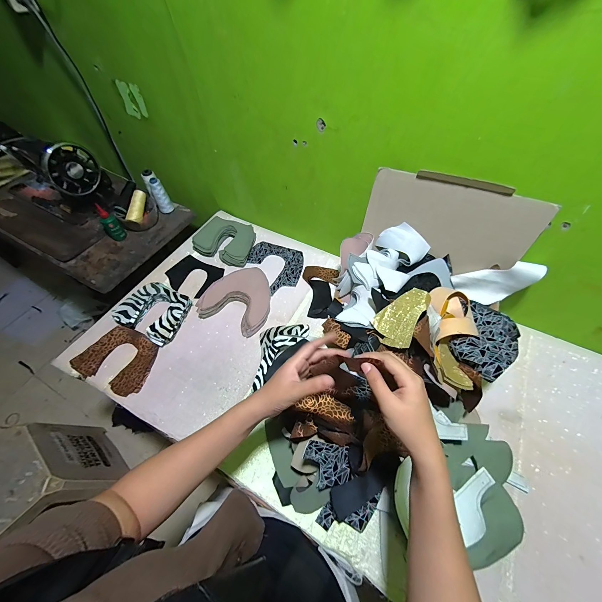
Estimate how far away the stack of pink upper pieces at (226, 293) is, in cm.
69.6
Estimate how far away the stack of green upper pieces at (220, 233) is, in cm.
80.1
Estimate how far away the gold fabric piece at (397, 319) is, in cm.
50.2
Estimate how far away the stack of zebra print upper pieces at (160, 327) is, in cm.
66.7
